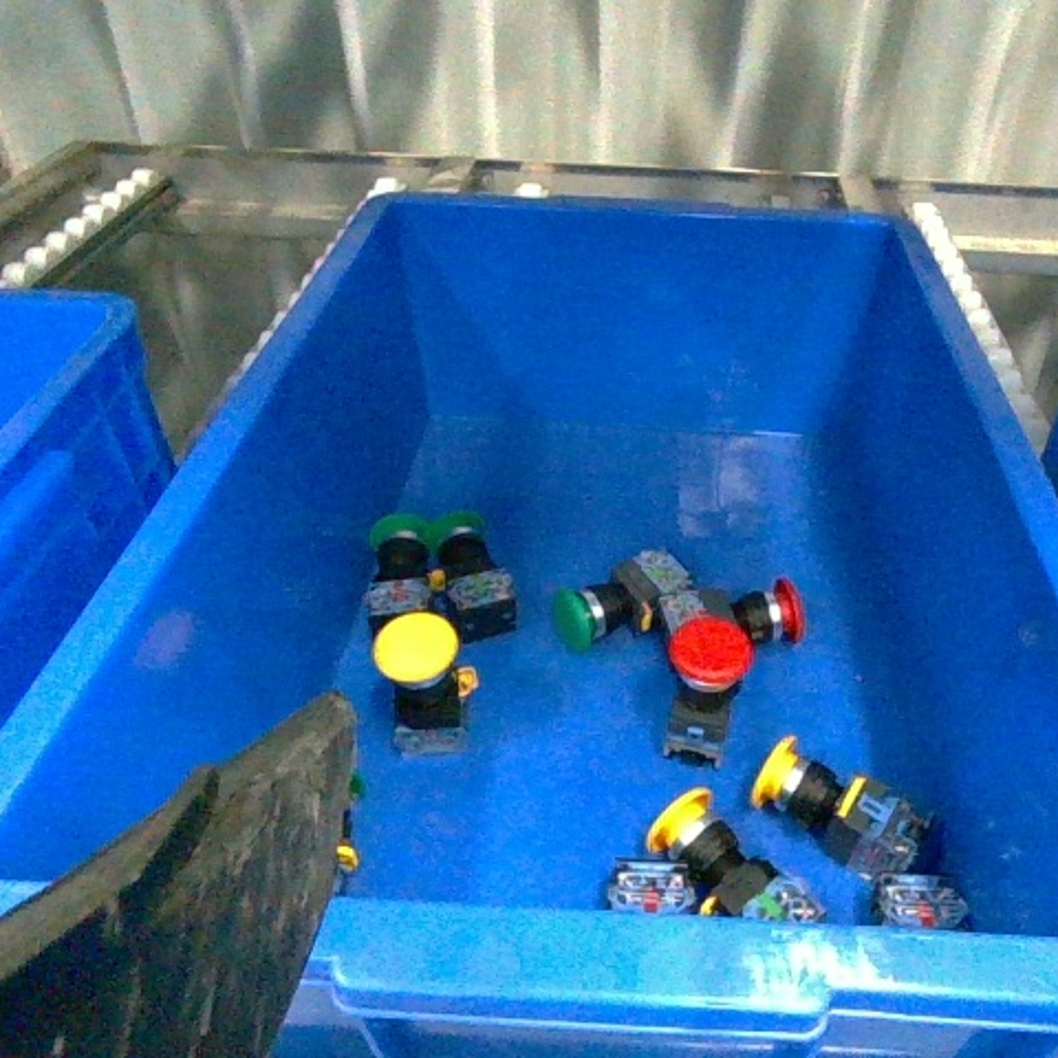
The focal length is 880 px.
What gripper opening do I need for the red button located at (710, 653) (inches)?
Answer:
1.7 inches
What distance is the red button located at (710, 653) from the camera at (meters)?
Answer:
0.436 meters
